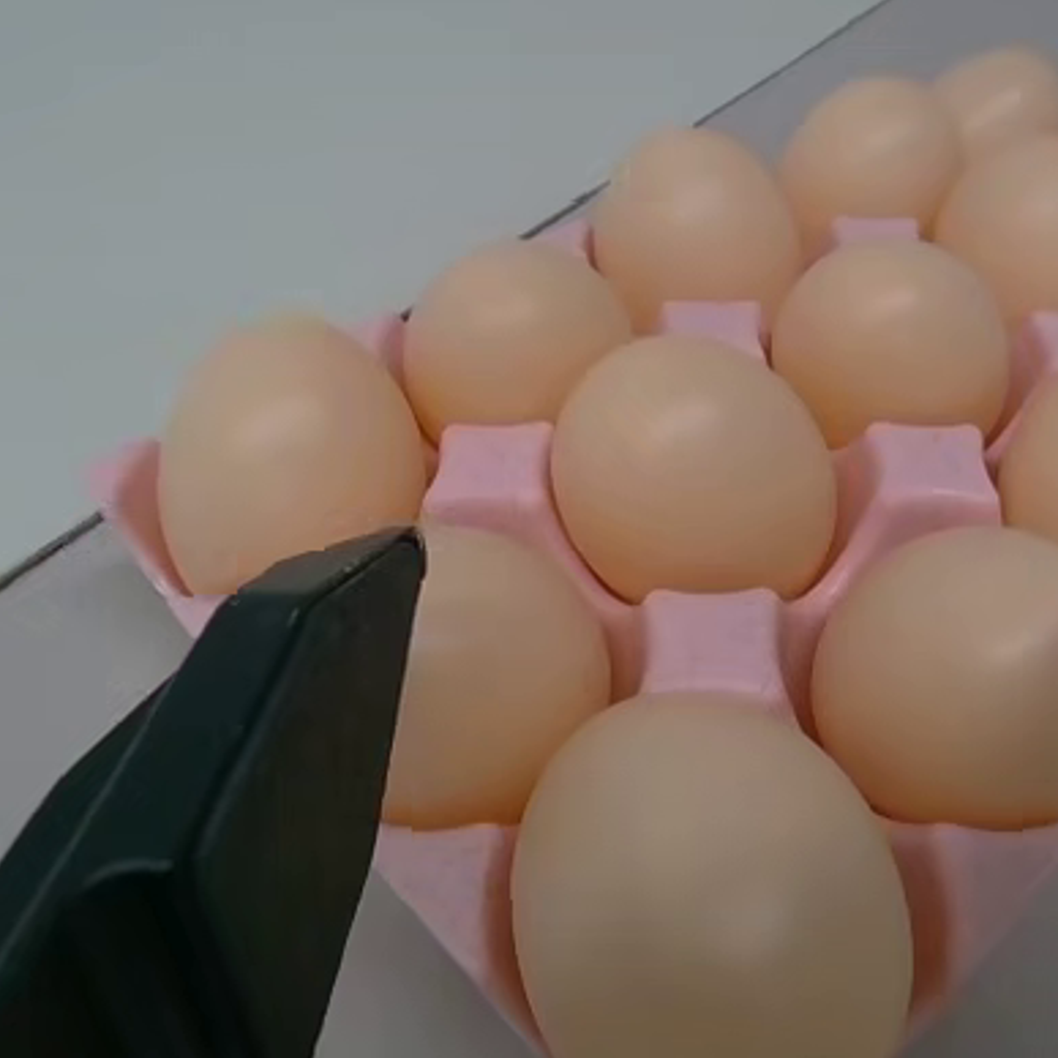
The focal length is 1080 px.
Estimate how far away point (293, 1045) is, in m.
0.069
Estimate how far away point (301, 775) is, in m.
0.071
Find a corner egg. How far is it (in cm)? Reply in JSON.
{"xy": [715, 901], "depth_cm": 9.9}
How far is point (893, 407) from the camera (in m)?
0.165
